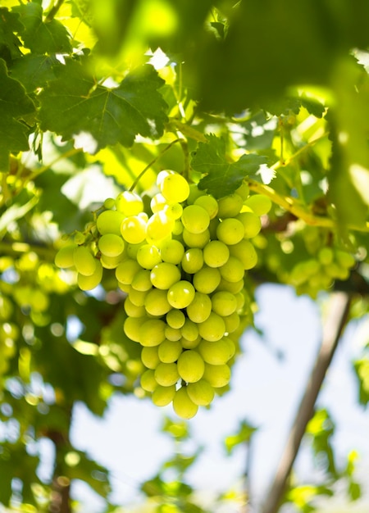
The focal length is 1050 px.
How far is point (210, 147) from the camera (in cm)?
82.3
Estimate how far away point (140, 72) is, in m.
0.856
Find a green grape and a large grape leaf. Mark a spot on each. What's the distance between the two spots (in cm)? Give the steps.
Green grape: pixel (216, 351), depth ≈ 77.5 cm
Large grape leaf: pixel (103, 106), depth ≈ 83.5 cm
Offset in the image plane ≈ 20.8 cm
Depth offset = 83.5 − 77.5 = 6.0 cm
Total distance = √(offset in the image plane² + depth offset²) = √(20.8² + 6.0²) = 21.6 cm
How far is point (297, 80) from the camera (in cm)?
45.2
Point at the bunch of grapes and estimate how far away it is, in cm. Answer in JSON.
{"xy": [176, 281], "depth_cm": 77.1}
